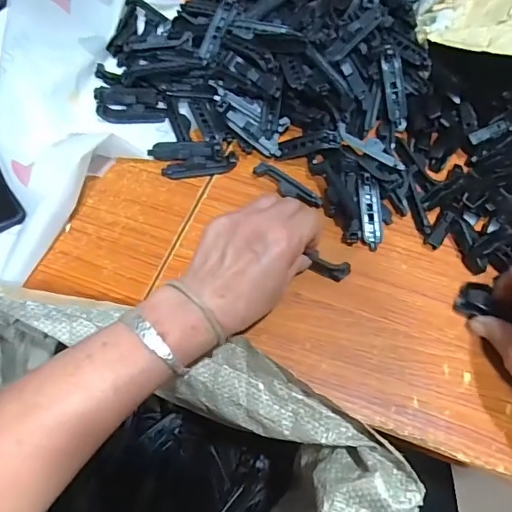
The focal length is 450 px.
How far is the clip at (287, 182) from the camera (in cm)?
44.2
